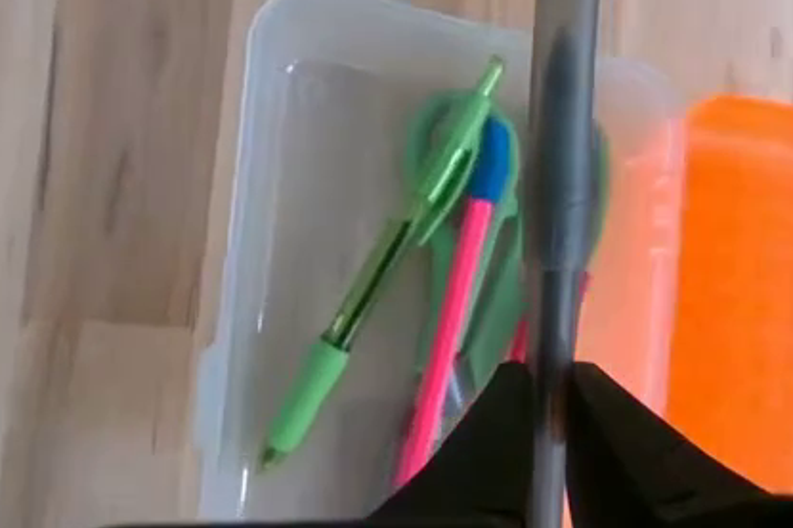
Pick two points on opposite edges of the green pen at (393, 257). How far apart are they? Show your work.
Real size ~ 13.2 cm
Edges: (273, 462), (499, 80)
Size in the image = sqrt((499 - 273)**2 + (462 - 80)**2) = 444 px
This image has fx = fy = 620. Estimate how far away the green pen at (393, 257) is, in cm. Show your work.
Depth = focal length * real size / size in the image = 620 * 13.2 / 444 = 18.4 cm
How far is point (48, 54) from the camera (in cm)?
16.7
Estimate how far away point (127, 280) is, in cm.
17.3
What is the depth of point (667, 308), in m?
0.196
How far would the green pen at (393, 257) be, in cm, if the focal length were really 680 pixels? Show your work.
Depth = focal length * real size / size in the image = 680 * 13.2 / 444 = 20.2 cm
